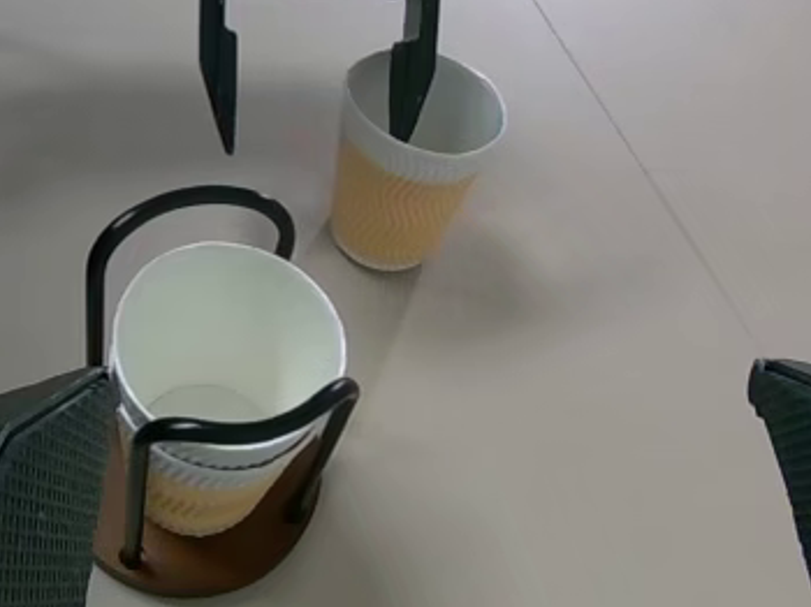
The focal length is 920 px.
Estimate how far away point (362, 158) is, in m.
0.40
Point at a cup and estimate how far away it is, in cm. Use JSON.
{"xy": [402, 191], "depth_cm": 39.7}
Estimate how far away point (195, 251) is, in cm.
29.2
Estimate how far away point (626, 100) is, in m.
0.55
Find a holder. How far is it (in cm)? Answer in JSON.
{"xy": [179, 566], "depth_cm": 33.6}
